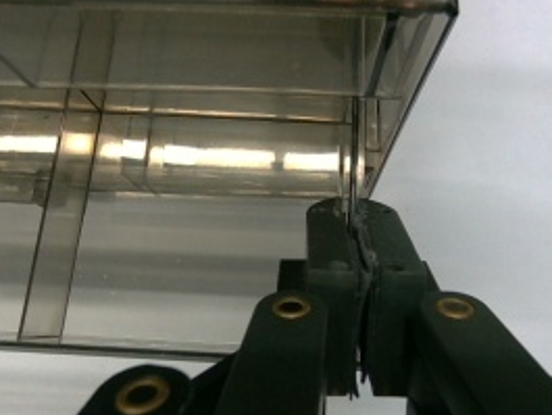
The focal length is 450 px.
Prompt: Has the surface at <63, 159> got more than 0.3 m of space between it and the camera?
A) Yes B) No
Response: B

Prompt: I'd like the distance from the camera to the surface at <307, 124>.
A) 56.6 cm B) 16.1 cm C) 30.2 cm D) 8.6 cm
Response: B

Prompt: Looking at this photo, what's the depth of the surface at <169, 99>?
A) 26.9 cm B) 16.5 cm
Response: B

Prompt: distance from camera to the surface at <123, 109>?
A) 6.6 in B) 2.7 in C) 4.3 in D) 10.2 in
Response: A

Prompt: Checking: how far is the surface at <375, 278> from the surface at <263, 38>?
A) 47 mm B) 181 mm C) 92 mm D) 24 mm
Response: A

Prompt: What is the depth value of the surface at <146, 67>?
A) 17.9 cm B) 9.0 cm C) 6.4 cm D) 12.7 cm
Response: B

